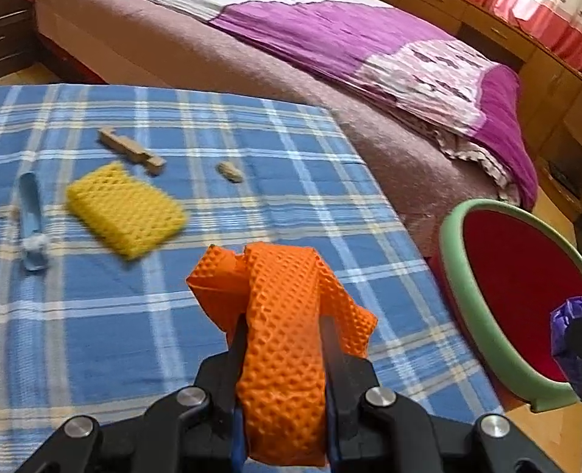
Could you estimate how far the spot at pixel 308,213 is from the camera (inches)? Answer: 12.8
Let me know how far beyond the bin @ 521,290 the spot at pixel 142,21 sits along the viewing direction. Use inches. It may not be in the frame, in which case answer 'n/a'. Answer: 16.9
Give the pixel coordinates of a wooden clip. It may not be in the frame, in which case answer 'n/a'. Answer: 131,151
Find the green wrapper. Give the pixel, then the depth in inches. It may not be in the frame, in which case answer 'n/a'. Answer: n/a
